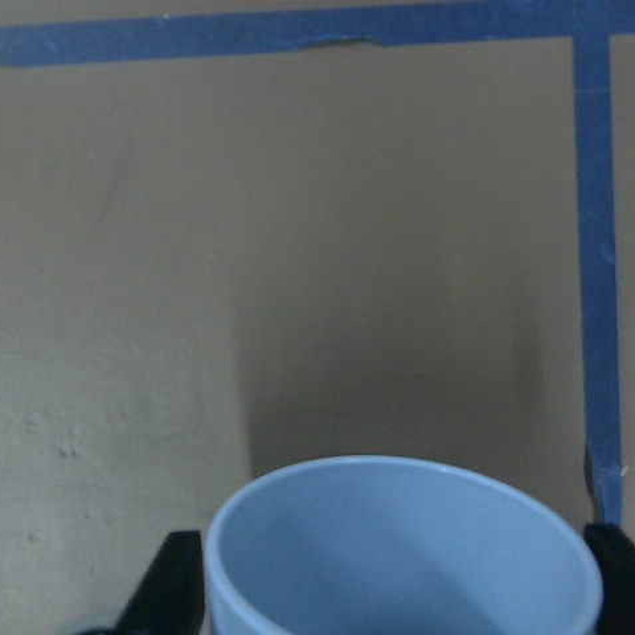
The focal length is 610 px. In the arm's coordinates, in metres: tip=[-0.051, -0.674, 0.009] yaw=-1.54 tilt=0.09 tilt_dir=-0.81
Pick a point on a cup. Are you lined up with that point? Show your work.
Cup: pixel (344, 545)
Where the gripper would land: (388, 540)
Error right in the picture ≈ -0.012 m
Error up in the picture ≈ 0.002 m
Picture right, in the arm's axes = (cos(yaw), sin(yaw)) = (cos(-1.54), sin(-1.54)) = (0.031, -1.000)
Picture up, in the arm's axes = (-sin(yaw), cos(yaw)) = (1.000, 0.031)
Move = error right * picture right + error up * picture up = -0.012 * (0.031, -1.000) + 0.002 * (1.000, 0.031) = (0.002, 0.012) m
Target = tip + move = (-0.051, -0.674) + (0.002, 0.012) = (-0.049, -0.662) m
Distance to move = sqrt(0.002^2 + 0.012^2) = 0.012 m
Lined up (within 0.02 m)? 0.012 < 0.02, so yes
